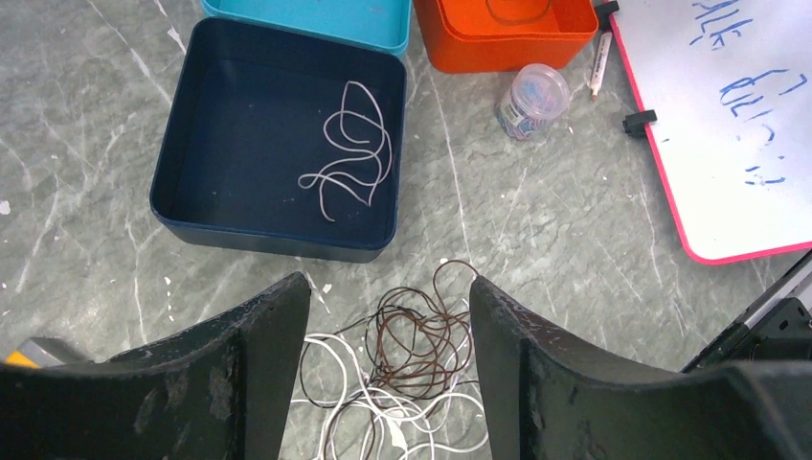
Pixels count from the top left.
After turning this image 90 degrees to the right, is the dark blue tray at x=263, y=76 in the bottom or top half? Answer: top
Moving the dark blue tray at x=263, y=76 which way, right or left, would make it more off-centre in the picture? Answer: left
